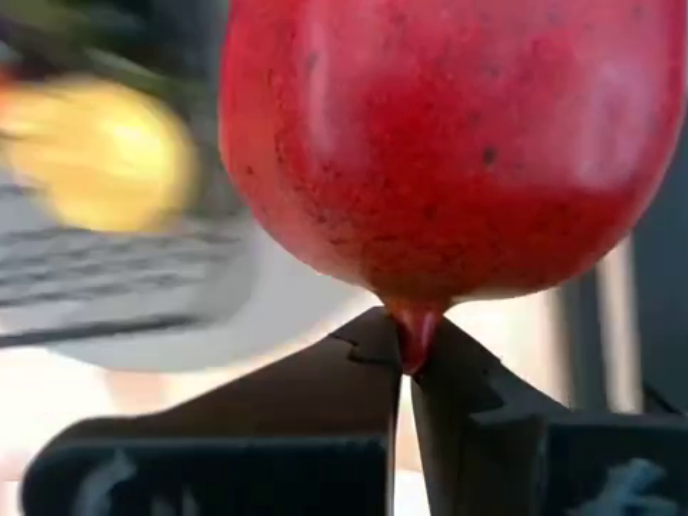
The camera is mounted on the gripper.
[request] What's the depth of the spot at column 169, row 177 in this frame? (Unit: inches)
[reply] That's 7.2 in.
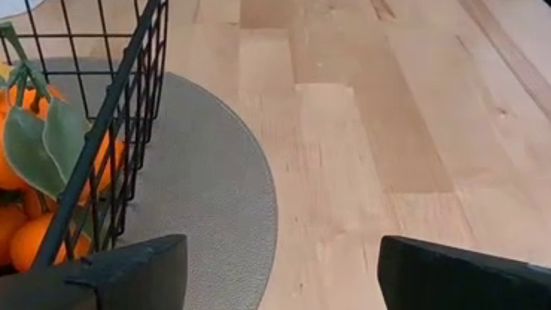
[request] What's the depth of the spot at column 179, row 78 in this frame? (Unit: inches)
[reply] That's 16.7 in.
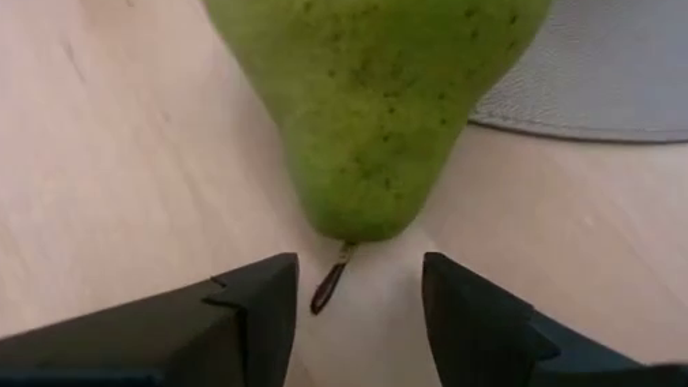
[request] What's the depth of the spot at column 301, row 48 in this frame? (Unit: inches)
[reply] That's 3.2 in.
